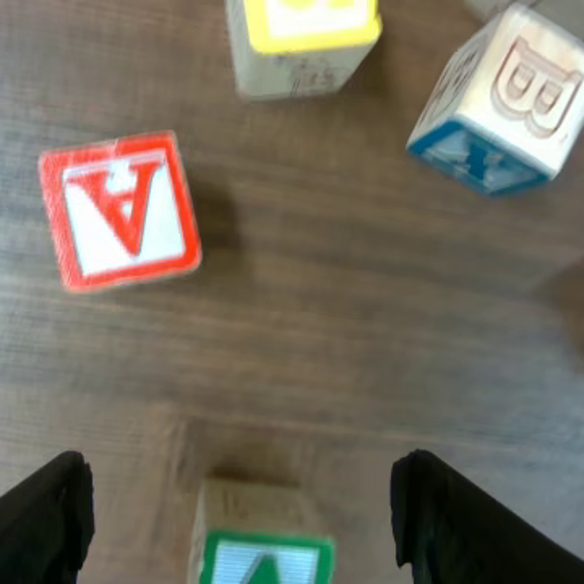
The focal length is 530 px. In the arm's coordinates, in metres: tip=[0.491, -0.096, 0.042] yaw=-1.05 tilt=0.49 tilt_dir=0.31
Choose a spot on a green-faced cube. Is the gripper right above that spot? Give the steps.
Green-faced cube: at (261, 542)
Spot straight below the gripper: (227, 419)
Error right in the image ≈ 0.006 m
Error up in the image ≈ -0.020 m
Image right, in the arm's axes = (cos(yaw), sin(yaw)) = (cos(-1.05), sin(-1.05)) = (0.498, -0.867)
Image up, in the arm's axes = (-sin(yaw), cos(yaw)) = (0.867, 0.498)
Move = error right · image right + error up · image up = 0.006 · (0.498, -0.867) + (-0.020) · (0.867, 0.498) = (-0.014, -0.015) m
New position = tip + move = (0.491, -0.096) + (-0.014, -0.015) = (0.477, -0.111) m
Length of the move = √((-0.014)² + (-0.015)²) = 0.021 m
Lined up (within 0.02 m)? 0.021 ≥ 0.02, so no
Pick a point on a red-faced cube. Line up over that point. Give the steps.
Red-faced cube: at (117, 201)
Spot straight below the gripper: (227, 419)
Error right in the image ≈ -0.027 m
Error up in the image ≈ 0.054 m
Image right, in the arm's axes = (cos(yaw), sin(yaw)) = (cos(-1.05), sin(-1.05)) = (0.498, -0.867)
Image up, in the arm's axes = (-sin(yaw), cos(yaw)) = (0.867, 0.498)
Move = error right · image right + error up · image up = -0.027 · (0.498, -0.867) + 0.054 · (0.867, 0.498) = (0.033, 0.050) m
New position = tip + move = (0.491, -0.096) + (0.033, 0.050) = (0.524, -0.046) m
Length of the move = √(0.033² + 0.050²) = 0.060 m
Already lined up (within 0.02 m)? 0.060 ≥ 0.02, so no
